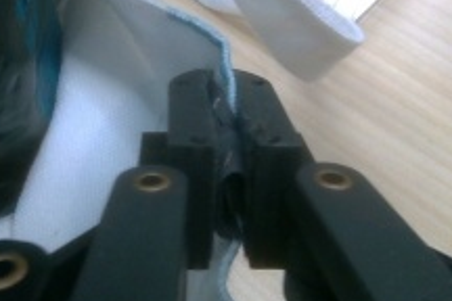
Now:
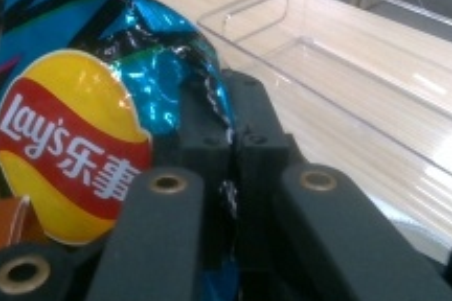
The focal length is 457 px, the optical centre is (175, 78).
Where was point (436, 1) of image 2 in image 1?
out of view
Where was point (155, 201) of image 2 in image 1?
on the gripper
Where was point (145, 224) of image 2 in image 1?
on the gripper
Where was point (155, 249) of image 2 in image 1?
on the gripper
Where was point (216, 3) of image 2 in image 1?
out of view
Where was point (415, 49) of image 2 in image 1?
out of view
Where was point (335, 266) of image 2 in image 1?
on the gripper
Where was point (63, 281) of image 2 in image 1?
on the gripper
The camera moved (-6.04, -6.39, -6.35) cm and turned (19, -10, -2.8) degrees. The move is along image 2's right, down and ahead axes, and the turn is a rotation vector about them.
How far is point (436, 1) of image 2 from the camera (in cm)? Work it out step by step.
Match in image 1: out of view, so can't triangulate
Estimated depth ~ 181.6 cm
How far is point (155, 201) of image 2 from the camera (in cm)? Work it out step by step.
Match in image 1: it moves with the camera, so can't triangulate
Estimated depth ~ 6.6 cm
